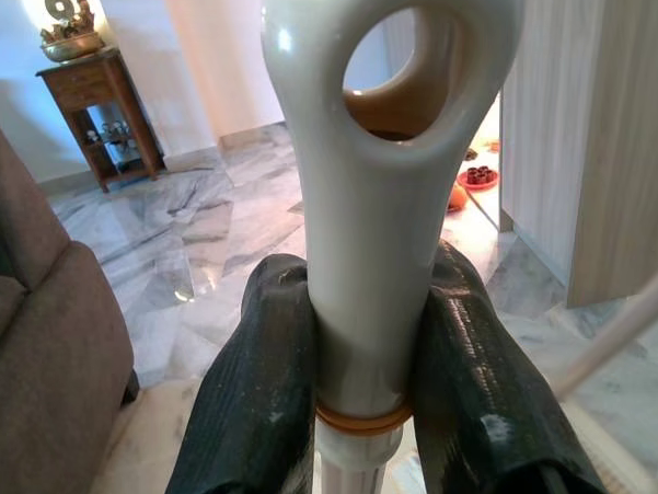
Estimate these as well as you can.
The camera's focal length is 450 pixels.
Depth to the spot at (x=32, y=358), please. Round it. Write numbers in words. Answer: Thirty-one inches.
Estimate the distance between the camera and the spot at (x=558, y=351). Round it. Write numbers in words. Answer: Forty inches.
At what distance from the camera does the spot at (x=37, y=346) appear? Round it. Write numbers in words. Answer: Thirty-one inches.
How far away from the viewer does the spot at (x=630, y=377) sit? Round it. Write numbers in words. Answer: Thirty-seven inches.
